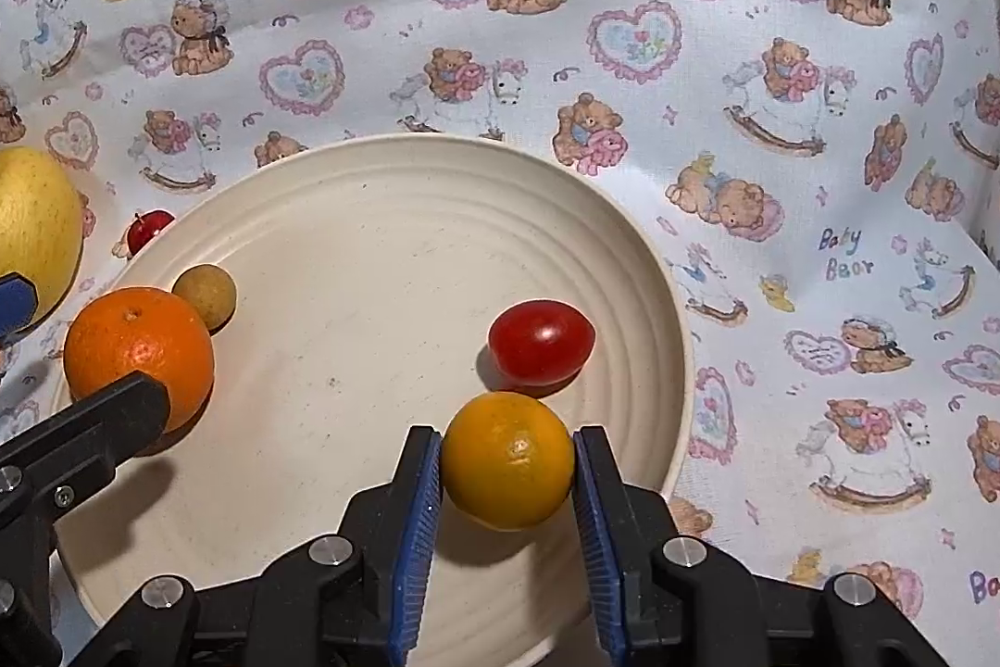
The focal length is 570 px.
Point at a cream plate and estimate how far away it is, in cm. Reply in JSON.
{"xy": [375, 258], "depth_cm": 19.5}
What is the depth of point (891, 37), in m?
0.17
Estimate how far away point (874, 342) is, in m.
0.19
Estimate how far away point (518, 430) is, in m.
0.11
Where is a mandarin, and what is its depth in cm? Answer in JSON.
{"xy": [128, 329], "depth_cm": 13.7}
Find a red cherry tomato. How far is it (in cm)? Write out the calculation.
Pixel: (540, 342)
Endpoints: (496, 363), (588, 320)
Size in pixels = √((588 - 496)² + (363 - 320)²) = 102 px
Actual size ≈ 2.7 cm
Distance from the camera = focal length · actual size / size in pixels = 570 · 2.7 / 102 = 15.1 cm
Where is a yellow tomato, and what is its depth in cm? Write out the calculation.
Pixel: (508, 455)
Endpoints: (507, 392), (507, 529)
Size in pixels = 529 - 392 = 137 px
Actual size ≈ 2.8 cm
Distance from the camera = focal length · actual size / size in pixels = 570 · 2.8 / 137 = 11.6 cm
